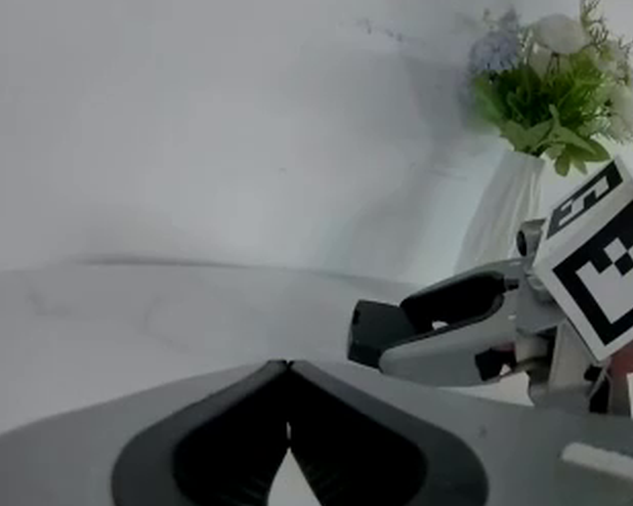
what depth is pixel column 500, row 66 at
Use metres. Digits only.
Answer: 0.236
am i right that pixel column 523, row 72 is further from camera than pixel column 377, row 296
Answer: No.
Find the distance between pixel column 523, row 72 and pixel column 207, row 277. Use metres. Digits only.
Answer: 0.400
